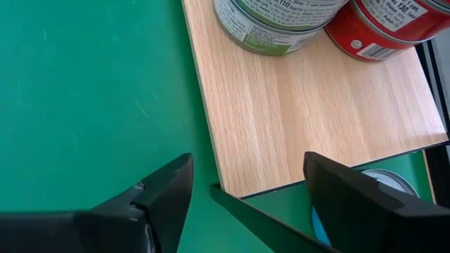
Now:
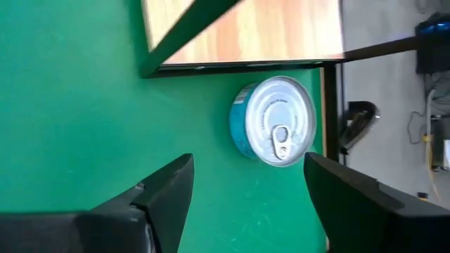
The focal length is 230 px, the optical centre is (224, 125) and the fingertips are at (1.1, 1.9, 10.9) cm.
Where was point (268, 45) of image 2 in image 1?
[346, 150]
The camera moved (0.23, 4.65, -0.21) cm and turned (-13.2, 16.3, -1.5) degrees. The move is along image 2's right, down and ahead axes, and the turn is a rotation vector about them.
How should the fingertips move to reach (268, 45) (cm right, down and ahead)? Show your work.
In image 1: (346, 150)
Lens distortion: small
Without the rotation = (346, 150) rotated by (13.2, -16.3, 1.5) degrees = (271, 99)
Disparity in y = 99 - 45 = 54 px
Pixels from centre = 99 - 125 = -26 px
Depth = (focal length * move down - pixels from centre * move ahead) / disparity = (230 * 4.65 - (-26) * (-0.21)) / 54 = (1069.5 - 5.46) / 54 = 1064.04 / 54 = 19.7 cm
Right of the camera = (x - centre x) * depth / focal length = (268 - 224) * 19.7 / 230 = 3.8 cm
Down from the camera = (y - centre y) * depth / focal length = (45 - 125) * 19.7 / 230 = -6.9 cm
Offset = (right, down, depth) - fingertips = (3.8, -6.9, 19.7) - (1.1, 1.9, 10.9) = (2.7, -8.8, 8.8) cm
If I closed now, would that point be between the fingertips? no
